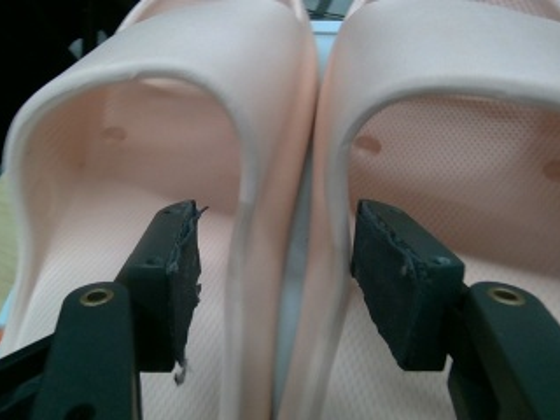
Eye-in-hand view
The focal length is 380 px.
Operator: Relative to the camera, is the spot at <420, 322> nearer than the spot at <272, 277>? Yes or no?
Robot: yes
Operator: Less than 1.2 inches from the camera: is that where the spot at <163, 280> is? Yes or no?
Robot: no
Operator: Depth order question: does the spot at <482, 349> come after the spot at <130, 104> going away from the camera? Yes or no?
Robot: no
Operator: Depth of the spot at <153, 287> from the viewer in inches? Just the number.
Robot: 2.8
